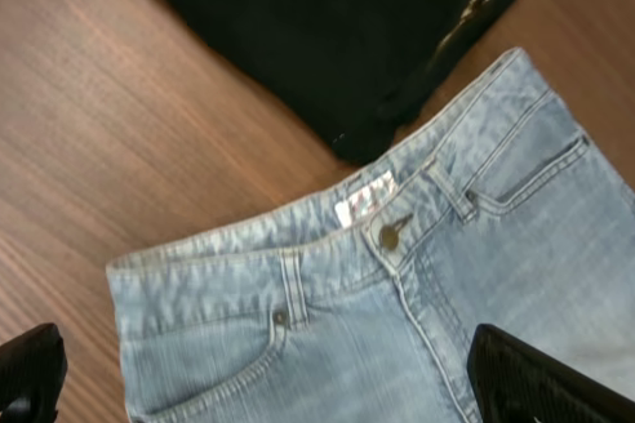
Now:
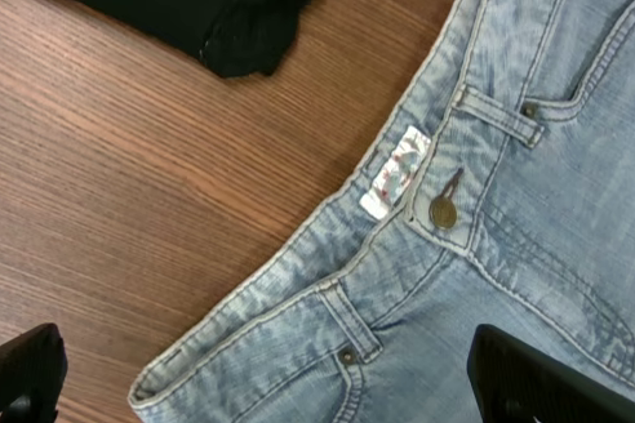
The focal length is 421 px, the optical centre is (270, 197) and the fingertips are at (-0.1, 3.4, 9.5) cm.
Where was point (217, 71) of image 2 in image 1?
[339, 153]
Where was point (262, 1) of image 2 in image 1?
[386, 120]
